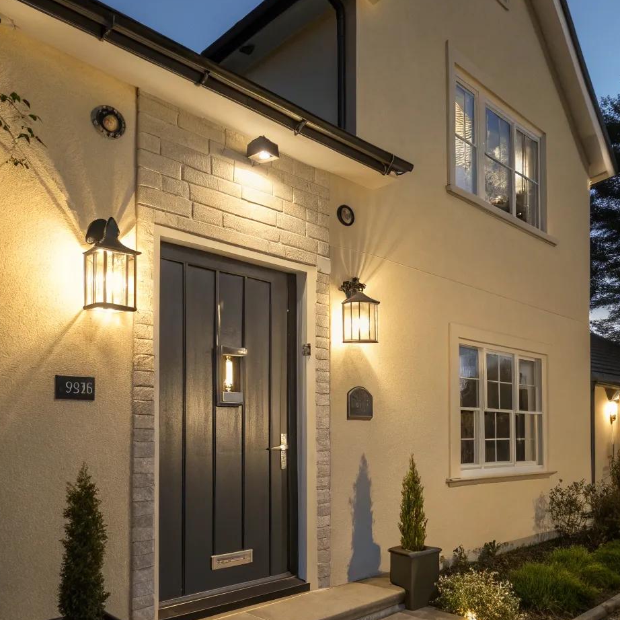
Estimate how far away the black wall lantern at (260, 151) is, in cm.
546.5
